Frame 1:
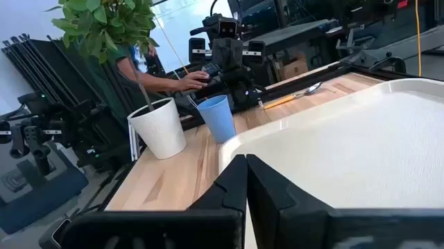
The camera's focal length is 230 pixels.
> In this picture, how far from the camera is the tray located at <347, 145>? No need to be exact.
Estimated at 394 millimeters.
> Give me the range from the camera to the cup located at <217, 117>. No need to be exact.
550 millimeters from the camera.
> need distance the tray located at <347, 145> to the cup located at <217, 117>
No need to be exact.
Somewhere around 285 millimeters.
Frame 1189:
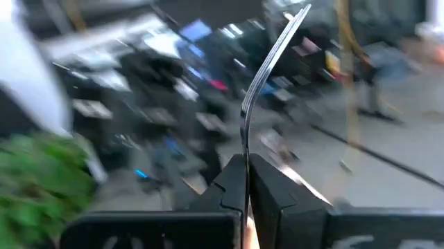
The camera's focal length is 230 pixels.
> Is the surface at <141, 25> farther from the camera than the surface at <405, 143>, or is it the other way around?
The surface at <141, 25> is deeper.
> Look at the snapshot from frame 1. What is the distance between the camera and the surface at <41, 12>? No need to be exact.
Roughly 2615 millimeters.
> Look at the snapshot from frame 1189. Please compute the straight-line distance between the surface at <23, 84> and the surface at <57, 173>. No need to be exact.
~3081 millimeters
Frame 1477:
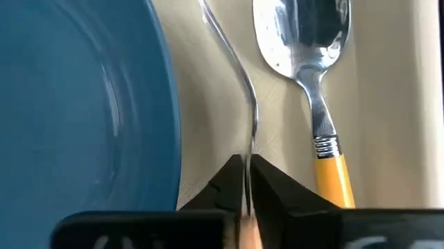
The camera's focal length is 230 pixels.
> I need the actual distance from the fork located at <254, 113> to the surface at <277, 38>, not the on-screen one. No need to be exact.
Straight line: 37 millimeters.
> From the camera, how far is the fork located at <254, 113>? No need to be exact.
I'd say 110 millimeters.
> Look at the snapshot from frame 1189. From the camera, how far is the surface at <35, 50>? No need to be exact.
That's 2773 millimeters.
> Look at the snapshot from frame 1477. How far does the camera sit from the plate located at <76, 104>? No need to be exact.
Its depth is about 113 millimeters.
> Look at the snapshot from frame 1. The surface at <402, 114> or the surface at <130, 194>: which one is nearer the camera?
The surface at <402, 114>.
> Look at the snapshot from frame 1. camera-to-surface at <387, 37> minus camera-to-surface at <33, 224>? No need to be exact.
The surface at <387, 37> sits 1645 millimeters further back.
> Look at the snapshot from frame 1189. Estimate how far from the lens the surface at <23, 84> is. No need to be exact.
Roughly 2576 millimeters from the viewpoint.
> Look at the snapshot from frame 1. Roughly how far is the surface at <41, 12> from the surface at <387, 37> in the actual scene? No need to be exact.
approx 4538 millimeters
